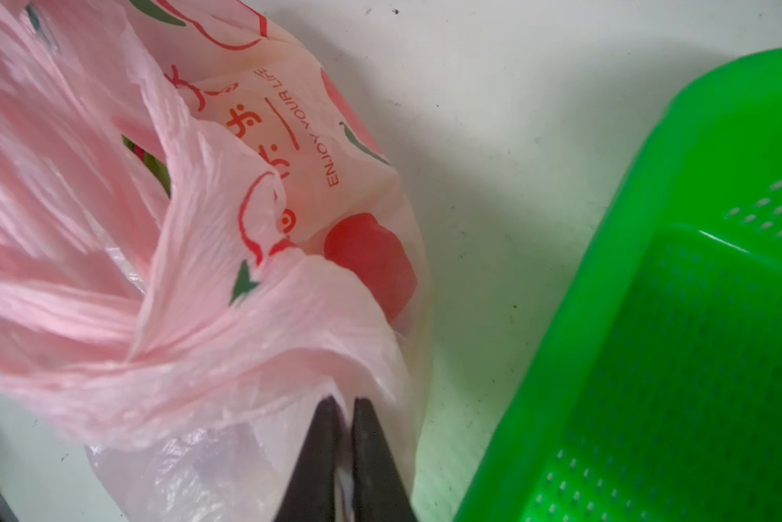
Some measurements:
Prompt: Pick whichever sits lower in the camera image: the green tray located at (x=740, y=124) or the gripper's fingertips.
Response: the gripper's fingertips

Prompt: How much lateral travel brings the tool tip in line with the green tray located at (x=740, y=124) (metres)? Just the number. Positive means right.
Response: 0.163

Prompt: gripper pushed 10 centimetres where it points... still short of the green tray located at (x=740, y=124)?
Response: no

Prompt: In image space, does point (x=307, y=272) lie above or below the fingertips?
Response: above

